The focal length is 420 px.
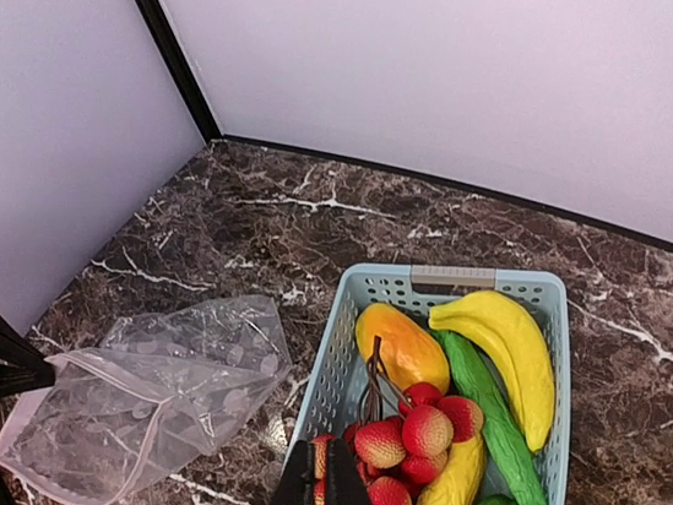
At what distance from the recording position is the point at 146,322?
20.77 inches

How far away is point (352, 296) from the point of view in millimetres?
414

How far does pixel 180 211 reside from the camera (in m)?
0.676

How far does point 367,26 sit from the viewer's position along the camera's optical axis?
483 millimetres

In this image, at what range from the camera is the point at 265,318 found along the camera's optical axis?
1.600ft

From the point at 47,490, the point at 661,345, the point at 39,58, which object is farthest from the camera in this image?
the point at 39,58

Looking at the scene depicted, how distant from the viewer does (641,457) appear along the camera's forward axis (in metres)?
0.287

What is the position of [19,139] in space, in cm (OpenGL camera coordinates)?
(-51.4, 18.3, -52.8)

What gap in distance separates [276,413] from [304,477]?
364mm

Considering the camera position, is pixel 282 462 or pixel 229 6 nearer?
pixel 282 462

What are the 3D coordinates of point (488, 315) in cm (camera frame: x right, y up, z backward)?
(13.5, -5.6, -35.5)

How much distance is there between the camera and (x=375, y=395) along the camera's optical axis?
33.6 cm

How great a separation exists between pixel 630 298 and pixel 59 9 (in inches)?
36.15

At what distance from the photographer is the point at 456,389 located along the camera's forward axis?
0.365m

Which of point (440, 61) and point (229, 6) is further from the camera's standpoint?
point (229, 6)

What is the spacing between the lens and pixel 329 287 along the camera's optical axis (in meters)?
0.504

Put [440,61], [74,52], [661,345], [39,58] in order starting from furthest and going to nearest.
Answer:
[74,52] → [39,58] → [440,61] → [661,345]

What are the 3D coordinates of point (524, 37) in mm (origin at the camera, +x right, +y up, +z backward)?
(206, 231, -384)

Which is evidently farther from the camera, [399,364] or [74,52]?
[74,52]

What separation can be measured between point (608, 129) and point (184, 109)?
75.8 cm

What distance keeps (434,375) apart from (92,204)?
0.655 metres

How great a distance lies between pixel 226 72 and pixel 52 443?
25.91 inches

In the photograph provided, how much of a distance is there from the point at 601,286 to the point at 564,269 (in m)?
0.049
